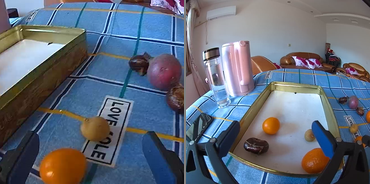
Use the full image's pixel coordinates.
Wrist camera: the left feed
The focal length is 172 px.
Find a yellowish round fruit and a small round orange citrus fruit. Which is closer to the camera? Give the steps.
Yellowish round fruit: pixel (95, 128), depth ≈ 16.4 cm
Small round orange citrus fruit: pixel (63, 169), depth ≈ 12.1 cm
Comparison: 12.1 < 16.4
Answer: small round orange citrus fruit
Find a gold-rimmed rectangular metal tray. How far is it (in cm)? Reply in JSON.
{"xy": [21, 108], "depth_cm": 19.0}
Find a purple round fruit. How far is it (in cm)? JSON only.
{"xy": [164, 72], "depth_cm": 20.6}
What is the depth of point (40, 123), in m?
0.195
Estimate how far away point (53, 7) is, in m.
0.446
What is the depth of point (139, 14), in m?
0.370
